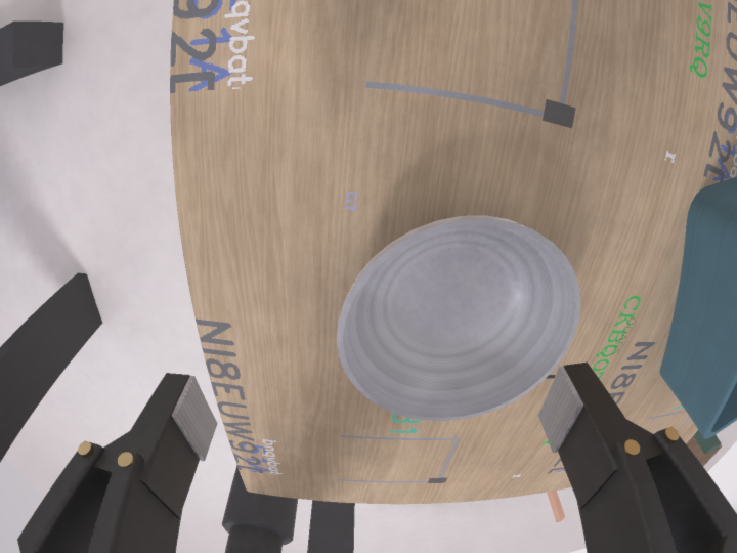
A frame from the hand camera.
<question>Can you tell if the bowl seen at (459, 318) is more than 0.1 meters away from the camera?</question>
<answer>yes</answer>
